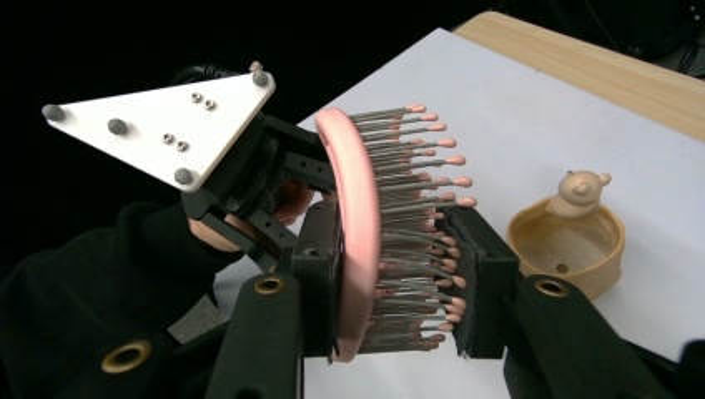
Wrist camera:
the depth at point (369, 200)?
About 78 millimetres
Farther one, point (606, 273) or point (639, 263)?
Point (639, 263)
Work out how far point (624, 125) is from the camera's viewpoint.
About 381 millimetres
